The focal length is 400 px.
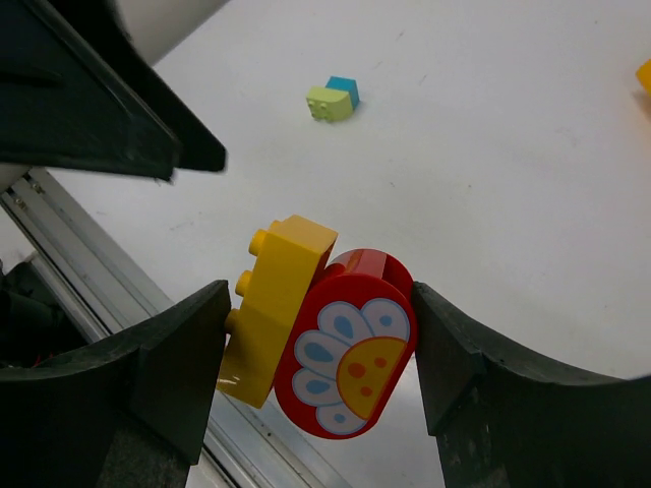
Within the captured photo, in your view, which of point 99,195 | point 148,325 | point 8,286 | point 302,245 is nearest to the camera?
point 148,325

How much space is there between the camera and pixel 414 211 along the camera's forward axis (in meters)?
0.40

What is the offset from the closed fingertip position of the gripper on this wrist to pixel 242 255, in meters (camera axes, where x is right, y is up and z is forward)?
(-0.091, 0.004, 0.270)

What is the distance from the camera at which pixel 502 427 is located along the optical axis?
66mm

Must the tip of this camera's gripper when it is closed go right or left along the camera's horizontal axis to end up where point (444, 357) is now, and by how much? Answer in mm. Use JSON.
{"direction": "right", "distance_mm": 34}

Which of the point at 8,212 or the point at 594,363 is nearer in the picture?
the point at 594,363

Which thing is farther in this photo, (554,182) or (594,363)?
(554,182)

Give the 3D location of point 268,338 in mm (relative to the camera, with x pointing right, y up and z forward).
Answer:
(-22, -32, 132)

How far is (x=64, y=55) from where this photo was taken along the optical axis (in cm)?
10.8

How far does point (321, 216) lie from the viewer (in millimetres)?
420

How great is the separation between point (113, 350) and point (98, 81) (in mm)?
75

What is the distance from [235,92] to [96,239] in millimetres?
258

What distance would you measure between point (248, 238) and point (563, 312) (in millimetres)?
305

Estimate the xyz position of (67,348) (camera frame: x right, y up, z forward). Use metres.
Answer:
(-0.278, -0.112, 0.412)

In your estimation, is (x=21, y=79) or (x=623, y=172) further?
(x=623, y=172)

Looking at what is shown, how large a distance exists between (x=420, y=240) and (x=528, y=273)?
0.10 metres

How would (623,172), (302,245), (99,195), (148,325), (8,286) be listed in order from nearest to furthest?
1. (148,325)
2. (302,245)
3. (623,172)
4. (8,286)
5. (99,195)

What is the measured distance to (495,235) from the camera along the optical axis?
1.220 ft

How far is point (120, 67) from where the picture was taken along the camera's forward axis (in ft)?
0.62

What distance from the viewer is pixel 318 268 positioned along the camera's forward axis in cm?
13.0

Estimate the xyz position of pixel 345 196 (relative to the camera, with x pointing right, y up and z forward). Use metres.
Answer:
(0.011, 0.047, 0.425)

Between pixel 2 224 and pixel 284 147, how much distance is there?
378 millimetres

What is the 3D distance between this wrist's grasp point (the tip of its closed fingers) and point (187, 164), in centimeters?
10.3

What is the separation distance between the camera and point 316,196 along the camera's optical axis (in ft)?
1.42

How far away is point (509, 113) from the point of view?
1.412 ft

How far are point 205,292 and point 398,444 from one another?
0.25 m

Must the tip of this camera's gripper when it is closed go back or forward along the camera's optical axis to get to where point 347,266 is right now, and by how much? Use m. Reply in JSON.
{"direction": "back", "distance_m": 0.018}
